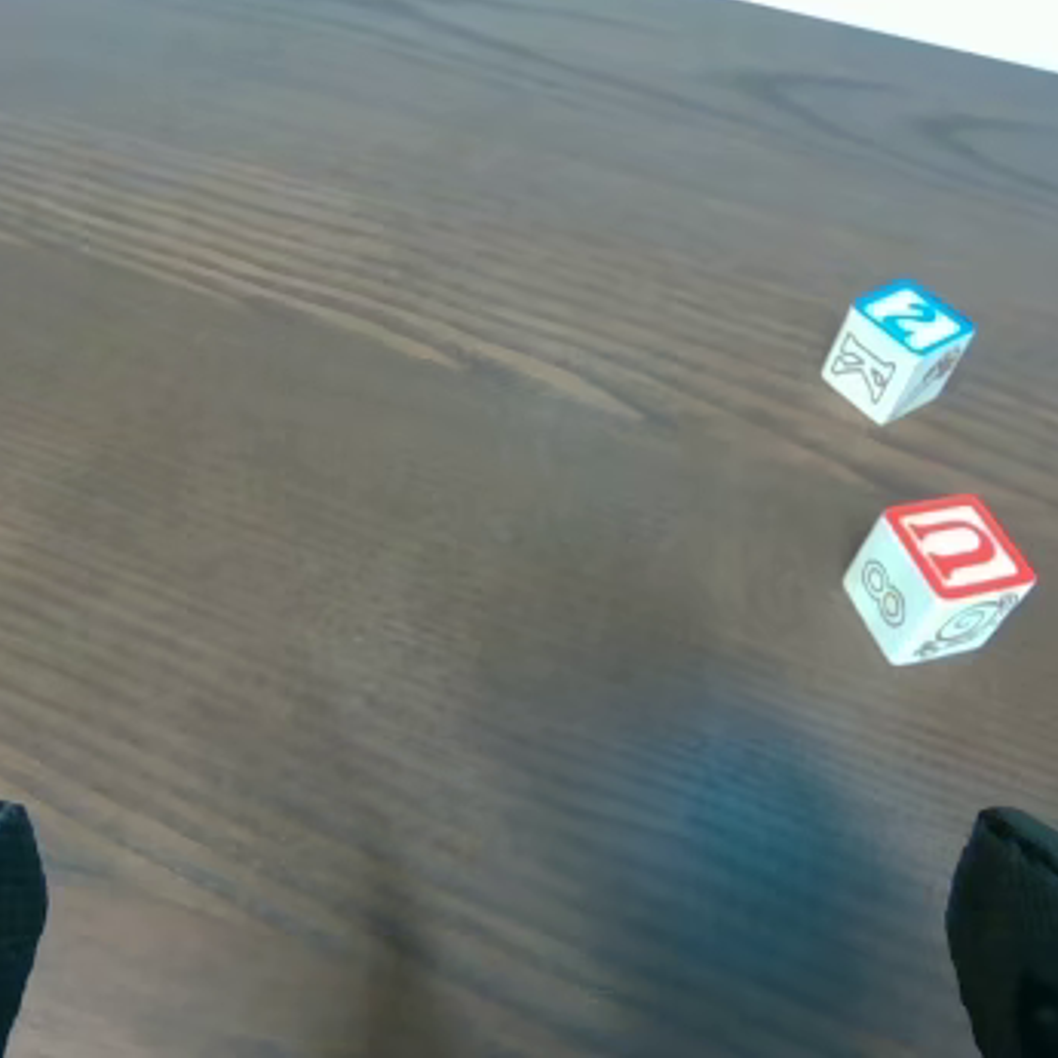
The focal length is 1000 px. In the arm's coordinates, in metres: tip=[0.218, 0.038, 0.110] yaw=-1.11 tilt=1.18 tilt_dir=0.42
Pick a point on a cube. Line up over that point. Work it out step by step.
Cube: at (906, 335)
Where the gripper would land: below the picture
Offset right in the picture ≈ 0.139 m
Offset up in the picture ≈ 0.206 m
Picture right, in the arm's axes = (cos(yaw), sin(yaw)) = (cos(-1.11), sin(-1.11)) = (0.445, -0.896)
Picture up, in the arm's axes = (-sin(yaw), cos(yaw)) = (0.896, 0.445)
Move = offset right · picture right + offset up · picture up = 0.139 · (0.445, -0.896) + 0.206 · (0.896, 0.445) = (0.246, -0.033) m
Target = tip + move = (0.218, 0.038) + (0.246, -0.033) = (0.464, 0.005) m
Distance to move = √(0.246² + (-0.033)²) = 0.248 m
Lined up to begin with (within 0.02 m)? 0.248 ≥ 0.02, so no
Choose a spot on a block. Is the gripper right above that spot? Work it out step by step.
Block: at (943, 578)
Where the gripper would land: below the picture
Offset right in the picture ≈ 0.123 m
Offset up in the picture ≈ 0.112 m
Picture right, in the arm's axes = (cos(yaw), sin(yaw)) = (cos(-1.11), sin(-1.11)) = (0.445, -0.896)
Picture up, in the arm's axes = (-sin(yaw), cos(yaw)) = (0.896, 0.445)
Move = offset right · picture right + offset up · picture up = 0.123 · (0.445, -0.896) + 0.112 · (0.896, 0.445) = (0.155, -0.060) m
Target = tip + move = (0.218, 0.038) + (0.155, -0.060) = (0.373, -0.022) m
Distance to move = √(0.155² + (-0.060)²) = 0.166 m
Lined up (within 0.02 m)? 0.166 ≥ 0.02, so no
